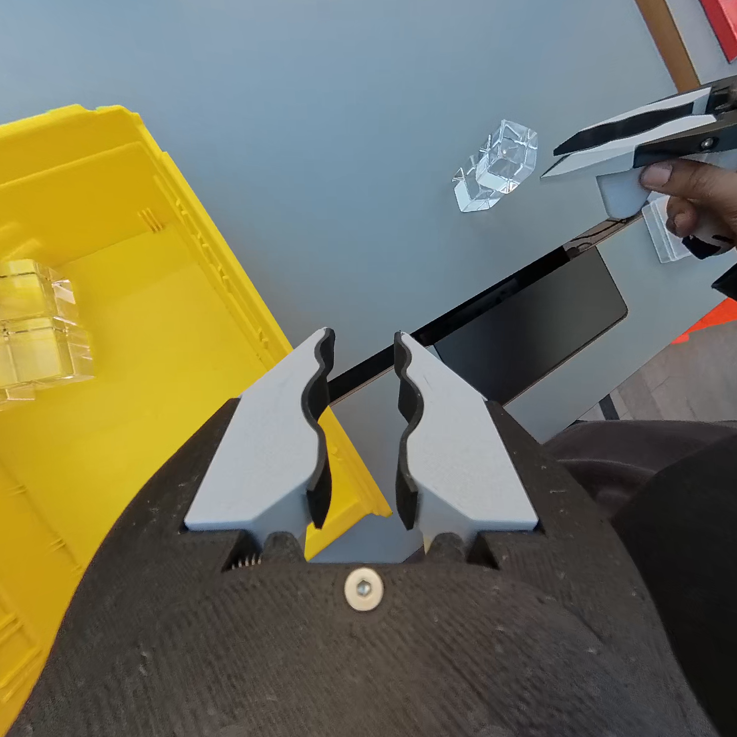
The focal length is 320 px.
Pixel 483,231 or pixel 145,220, which one's closer?

pixel 145,220

Say which is more distant from the camera: pixel 13,77 or pixel 729,317.

pixel 729,317

depth from camera for pixel 220,282
Report lengths in mm. Spell it out.

two hundred twenty-nine millimetres

How distant is pixel 483,231 from pixel 145,220? Report lengths in mm. Spell it out.

three hundred sixteen millimetres

Please report the distance between the lens and pixel 725,360. Report lengths in mm. Spell it out.

one thousand six hundred six millimetres

